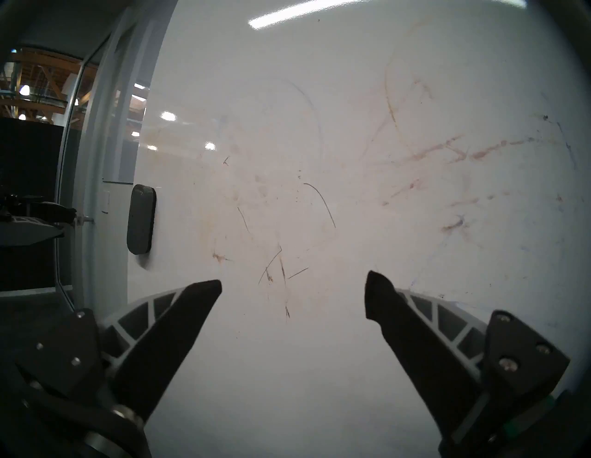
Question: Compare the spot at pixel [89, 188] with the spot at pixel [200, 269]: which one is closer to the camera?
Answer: spot at pixel [200, 269]

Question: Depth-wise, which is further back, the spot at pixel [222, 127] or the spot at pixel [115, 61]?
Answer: spot at pixel [115, 61]

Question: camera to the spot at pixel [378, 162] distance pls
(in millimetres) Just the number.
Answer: 203

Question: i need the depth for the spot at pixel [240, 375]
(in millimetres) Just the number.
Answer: 283

